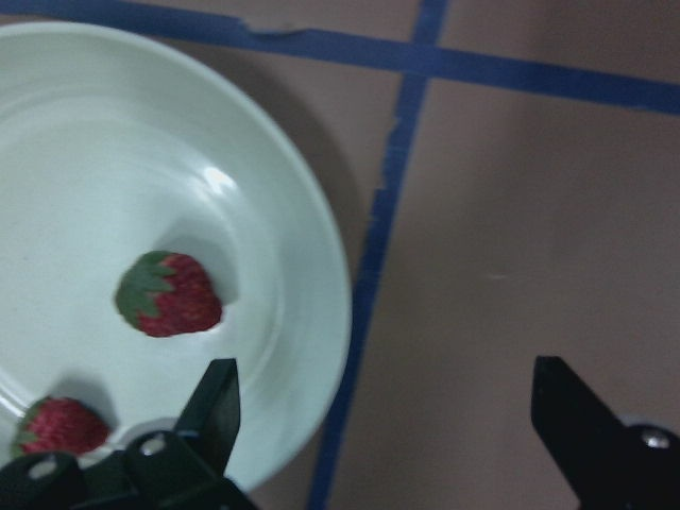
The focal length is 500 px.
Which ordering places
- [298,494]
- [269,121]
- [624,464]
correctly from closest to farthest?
1. [624,464]
2. [269,121]
3. [298,494]

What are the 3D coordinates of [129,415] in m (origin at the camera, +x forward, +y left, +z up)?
(0.219, 0.097, -0.072)

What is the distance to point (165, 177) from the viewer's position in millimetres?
183

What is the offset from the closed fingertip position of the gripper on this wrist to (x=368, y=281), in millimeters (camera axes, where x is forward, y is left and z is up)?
(39, 4, 27)

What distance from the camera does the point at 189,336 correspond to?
0.673 ft

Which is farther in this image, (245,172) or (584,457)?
(245,172)

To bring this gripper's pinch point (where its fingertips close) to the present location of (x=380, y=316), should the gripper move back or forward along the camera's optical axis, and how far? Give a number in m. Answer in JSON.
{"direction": "forward", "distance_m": 0.044}

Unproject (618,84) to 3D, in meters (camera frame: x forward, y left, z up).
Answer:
(0.169, -0.092, 0.058)

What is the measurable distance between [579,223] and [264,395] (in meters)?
0.142

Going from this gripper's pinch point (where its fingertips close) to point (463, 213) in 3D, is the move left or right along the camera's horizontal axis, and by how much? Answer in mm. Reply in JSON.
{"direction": "right", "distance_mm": 32}

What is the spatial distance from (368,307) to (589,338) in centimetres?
9.0

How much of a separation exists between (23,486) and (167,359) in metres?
0.123

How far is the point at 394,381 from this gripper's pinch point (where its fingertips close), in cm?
5.7

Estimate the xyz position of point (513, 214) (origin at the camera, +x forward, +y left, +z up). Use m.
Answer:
(0.186, -0.062, 0.015)

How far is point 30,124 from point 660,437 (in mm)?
211

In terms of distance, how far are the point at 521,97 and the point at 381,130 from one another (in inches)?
1.94

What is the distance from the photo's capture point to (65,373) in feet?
0.704

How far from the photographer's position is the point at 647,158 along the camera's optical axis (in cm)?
17.7

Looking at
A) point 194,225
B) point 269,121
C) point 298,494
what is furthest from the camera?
point 298,494

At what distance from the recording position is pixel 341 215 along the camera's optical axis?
19.0cm

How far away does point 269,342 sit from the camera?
0.201 m

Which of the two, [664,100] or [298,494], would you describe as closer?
[664,100]

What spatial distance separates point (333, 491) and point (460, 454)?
6.3 cm

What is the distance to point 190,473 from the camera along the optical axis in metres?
0.090

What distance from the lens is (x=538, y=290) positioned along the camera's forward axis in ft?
0.643

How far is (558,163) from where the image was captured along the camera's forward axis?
179 mm
